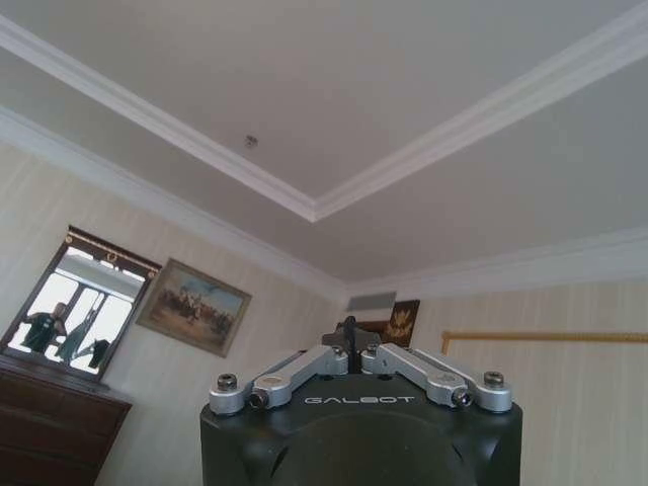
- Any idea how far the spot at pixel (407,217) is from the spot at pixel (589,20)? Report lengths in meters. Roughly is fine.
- 1.40 m
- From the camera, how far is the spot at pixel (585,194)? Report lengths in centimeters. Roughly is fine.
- 184 cm
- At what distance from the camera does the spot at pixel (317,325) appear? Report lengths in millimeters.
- 3957 mm
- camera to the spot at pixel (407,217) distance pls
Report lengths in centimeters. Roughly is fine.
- 253 cm
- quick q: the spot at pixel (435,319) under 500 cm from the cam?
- yes
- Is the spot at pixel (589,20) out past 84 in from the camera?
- no
